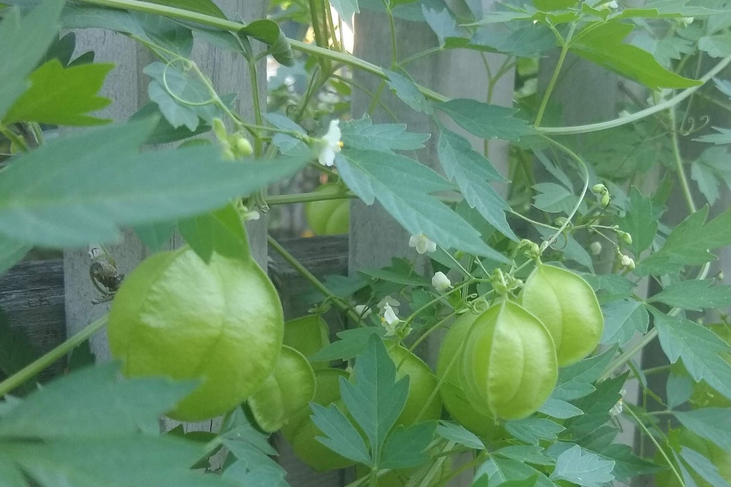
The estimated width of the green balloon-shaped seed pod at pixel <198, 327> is 3 cm.
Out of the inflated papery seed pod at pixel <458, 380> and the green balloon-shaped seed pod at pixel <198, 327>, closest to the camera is the green balloon-shaped seed pod.
